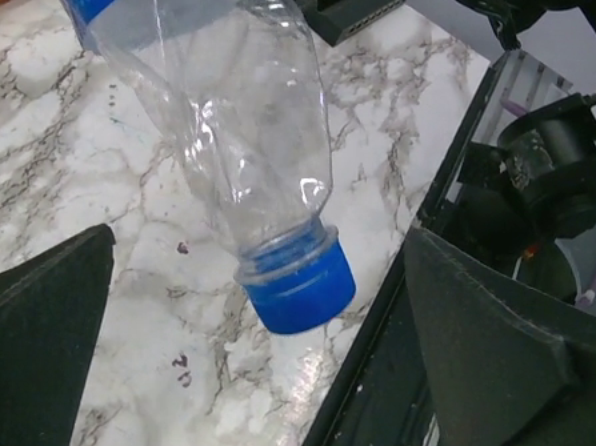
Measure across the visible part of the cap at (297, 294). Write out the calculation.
Physical size: about 2.7 cm
Edges: (259, 317), (347, 264)
Size in the image = sqrt((347 - 259)^2 + (317 - 264)^2) = 103 px
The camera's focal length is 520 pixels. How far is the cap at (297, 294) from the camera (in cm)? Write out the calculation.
Depth = focal length * physical size / size in the image = 520 * 2.7 / 103 = 13.6 cm
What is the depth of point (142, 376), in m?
0.320
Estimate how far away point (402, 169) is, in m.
0.495
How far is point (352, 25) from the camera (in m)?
0.559
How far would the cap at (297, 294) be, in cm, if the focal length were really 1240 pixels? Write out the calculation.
Depth = focal length * physical size / size in the image = 1240 * 2.7 / 103 = 32.5 cm
